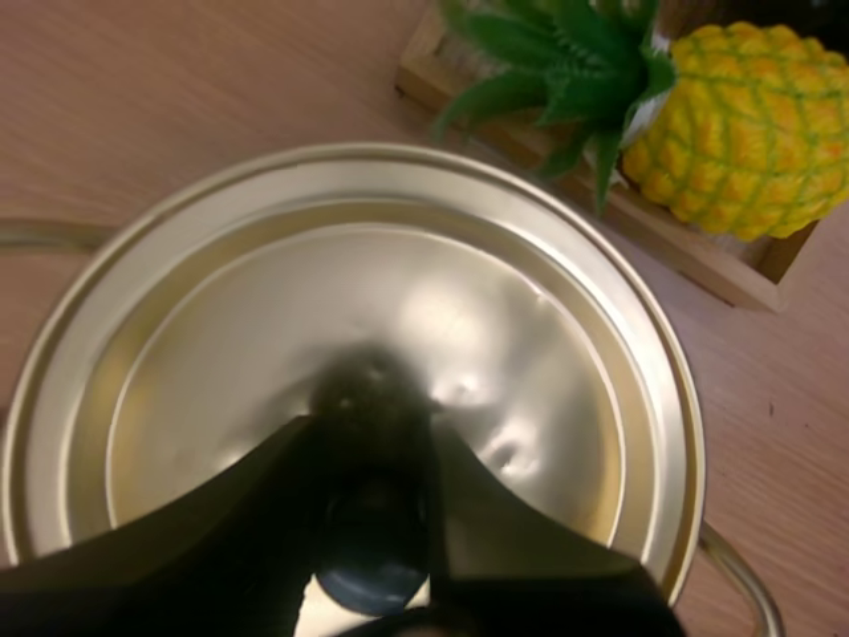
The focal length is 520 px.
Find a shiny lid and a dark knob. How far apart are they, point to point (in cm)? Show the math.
Shiny lid: at (399, 293), depth ≈ 13.1 cm
Dark knob: at (373, 564), depth ≈ 10.7 cm
Gap in the image plane ≈ 5.8 cm
Depth gap = 13.1 − 10.7 = 2.4 cm
Straight-line distance = √(gap in the image plane² + depth gap²) = √(5.8² + 2.4²) = 6.3 cm
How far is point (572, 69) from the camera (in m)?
0.133
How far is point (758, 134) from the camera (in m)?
0.134
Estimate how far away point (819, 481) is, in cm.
22.2
